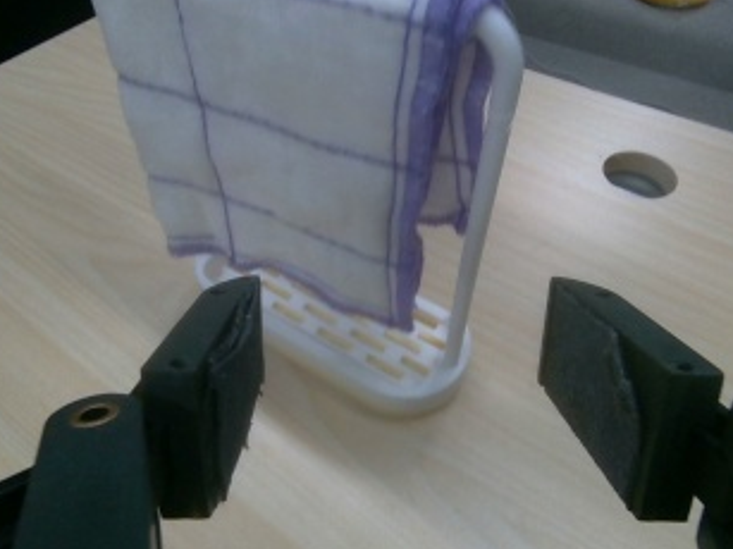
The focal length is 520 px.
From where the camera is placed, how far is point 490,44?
0.442 ft

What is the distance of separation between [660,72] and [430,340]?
1.648 m

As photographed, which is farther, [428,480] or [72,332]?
[72,332]

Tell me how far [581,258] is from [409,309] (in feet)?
0.533

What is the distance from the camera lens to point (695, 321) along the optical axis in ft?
0.963

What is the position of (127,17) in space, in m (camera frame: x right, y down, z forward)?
(-0.085, -0.091, 0.182)

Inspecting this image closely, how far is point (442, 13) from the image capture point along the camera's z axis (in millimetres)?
133

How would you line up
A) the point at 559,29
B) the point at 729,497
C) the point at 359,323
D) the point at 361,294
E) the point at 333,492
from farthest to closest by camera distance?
the point at 559,29
the point at 359,323
the point at 333,492
the point at 361,294
the point at 729,497

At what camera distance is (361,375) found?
252mm

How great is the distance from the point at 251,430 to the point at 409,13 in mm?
205

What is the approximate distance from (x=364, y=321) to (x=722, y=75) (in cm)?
173.3

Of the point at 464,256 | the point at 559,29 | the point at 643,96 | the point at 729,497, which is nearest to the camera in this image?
the point at 729,497

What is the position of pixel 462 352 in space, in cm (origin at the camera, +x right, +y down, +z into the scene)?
(4.7, 3.8, 25.4)

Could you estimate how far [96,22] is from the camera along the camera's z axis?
0.525 m

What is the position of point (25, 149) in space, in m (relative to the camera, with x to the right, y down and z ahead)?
(-0.272, -0.100, 0.404)

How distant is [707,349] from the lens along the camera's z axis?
0.282 meters

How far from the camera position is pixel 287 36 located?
0.158 meters

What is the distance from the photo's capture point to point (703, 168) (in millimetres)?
371

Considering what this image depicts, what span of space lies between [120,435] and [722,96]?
5.980ft

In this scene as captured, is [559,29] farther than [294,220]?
Yes

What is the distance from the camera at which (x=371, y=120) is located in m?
0.161

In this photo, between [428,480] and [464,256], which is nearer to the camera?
[464,256]

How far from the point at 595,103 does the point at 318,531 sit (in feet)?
1.237
